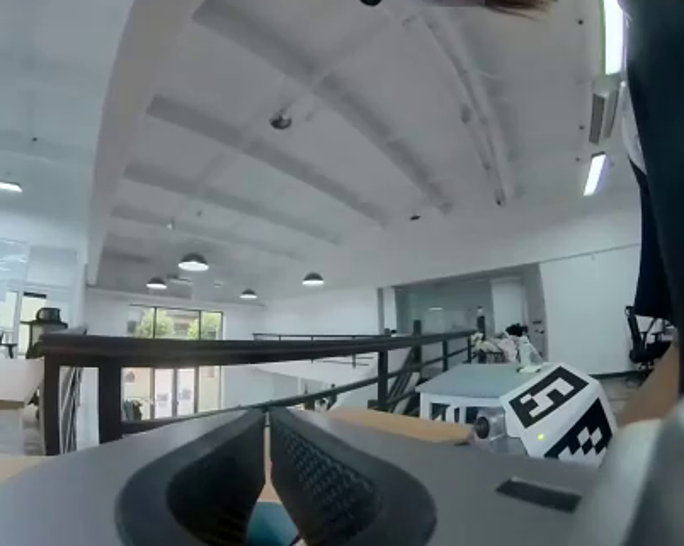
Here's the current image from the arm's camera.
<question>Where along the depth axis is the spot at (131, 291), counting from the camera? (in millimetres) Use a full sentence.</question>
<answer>The z-distance from the camera to the spot at (131, 291) is 5488mm.</answer>
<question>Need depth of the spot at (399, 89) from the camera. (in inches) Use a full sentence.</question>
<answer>The spot at (399, 89) has a depth from the camera of 114.1in.</answer>
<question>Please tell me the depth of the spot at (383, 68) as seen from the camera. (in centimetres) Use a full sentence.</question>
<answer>The distance between the lens and the spot at (383, 68) is 258.7cm.</answer>
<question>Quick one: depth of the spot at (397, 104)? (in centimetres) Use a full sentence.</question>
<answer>The spot at (397, 104) lies at roughly 316.0cm from the camera.</answer>
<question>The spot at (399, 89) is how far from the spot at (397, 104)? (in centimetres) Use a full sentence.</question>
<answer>The real-world distance between the spot at (397, 104) and the spot at (399, 89) is approximately 26.7cm.</answer>
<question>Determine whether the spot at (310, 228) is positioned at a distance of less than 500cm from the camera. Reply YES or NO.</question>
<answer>NO</answer>
